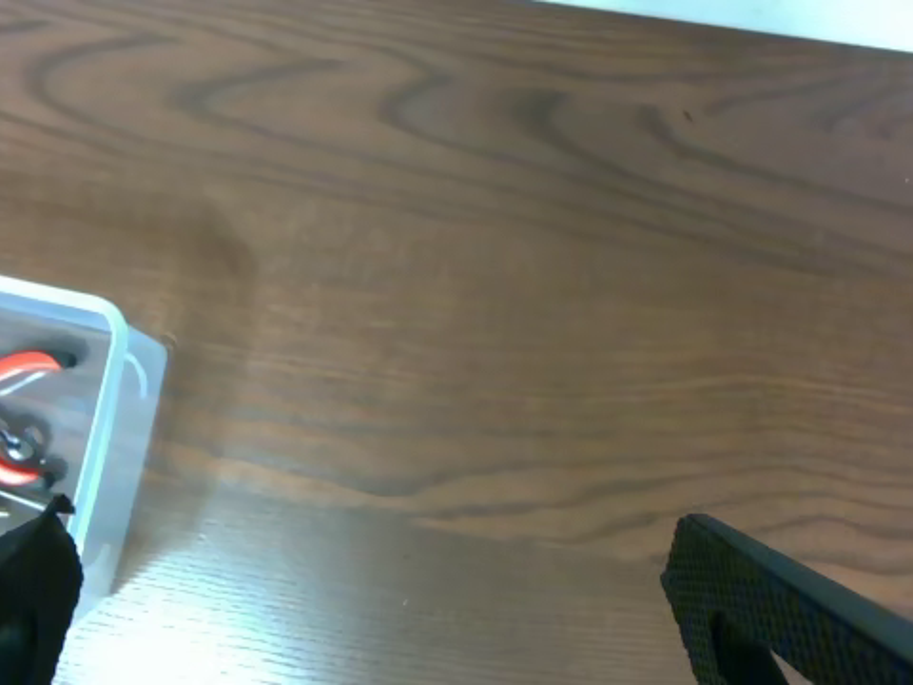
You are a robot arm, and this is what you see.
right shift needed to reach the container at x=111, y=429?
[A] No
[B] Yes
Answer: A
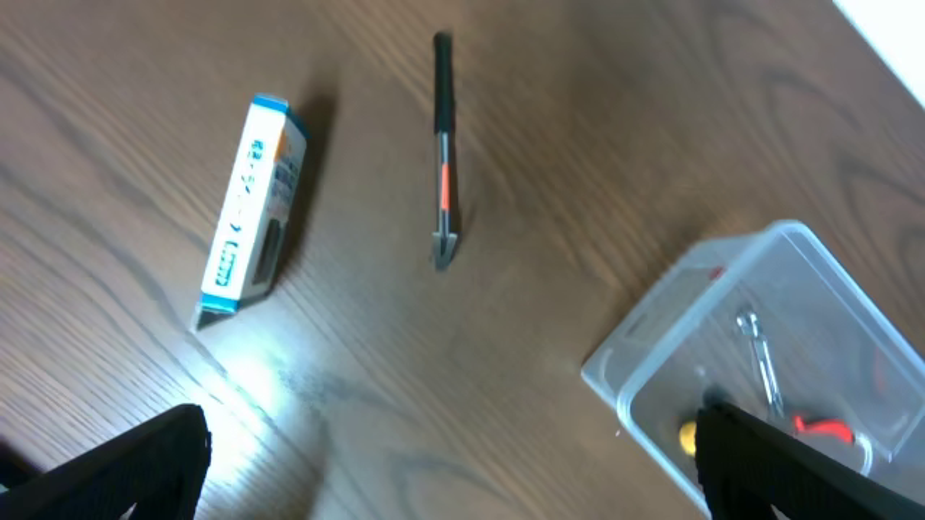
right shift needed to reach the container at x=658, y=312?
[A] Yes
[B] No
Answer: A
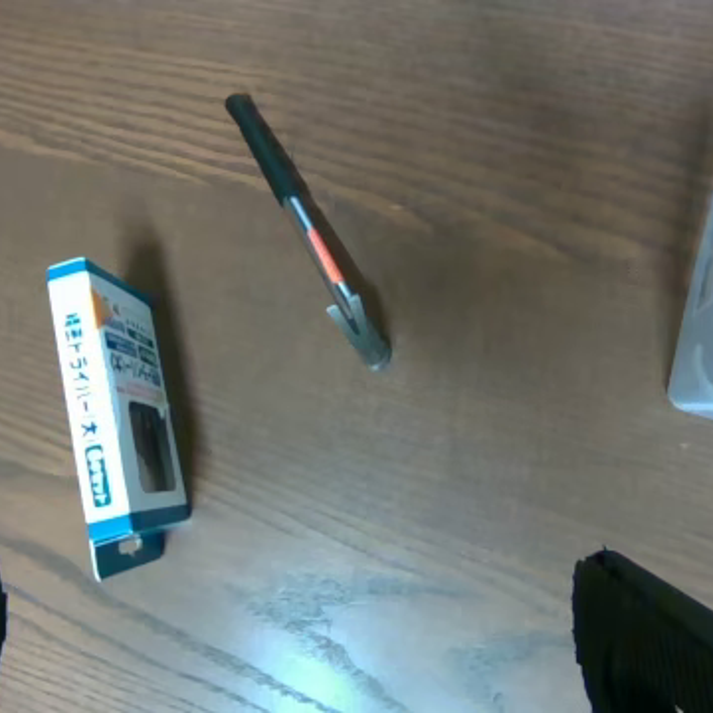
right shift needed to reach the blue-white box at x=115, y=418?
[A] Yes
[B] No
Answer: B
